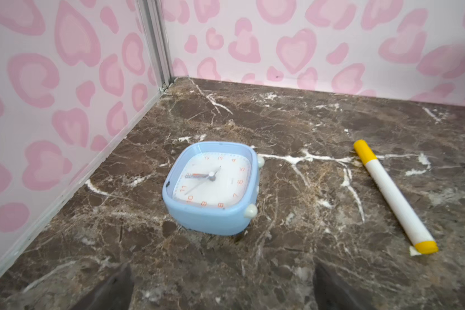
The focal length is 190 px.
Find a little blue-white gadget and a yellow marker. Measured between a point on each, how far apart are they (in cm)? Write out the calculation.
Little blue-white gadget: pixel (210, 186), depth ≈ 18.5 cm
Yellow marker: pixel (419, 234), depth ≈ 17.5 cm
Gap across the image ≈ 20.0 cm
Depth gap = 18.5 − 17.5 = 1.0 cm
Distance = √(gap across the image² + depth gap²) = √(20.0² + 1.0²) = 20.0 cm
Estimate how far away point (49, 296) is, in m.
0.161
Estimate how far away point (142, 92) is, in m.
0.419
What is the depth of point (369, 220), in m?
0.197
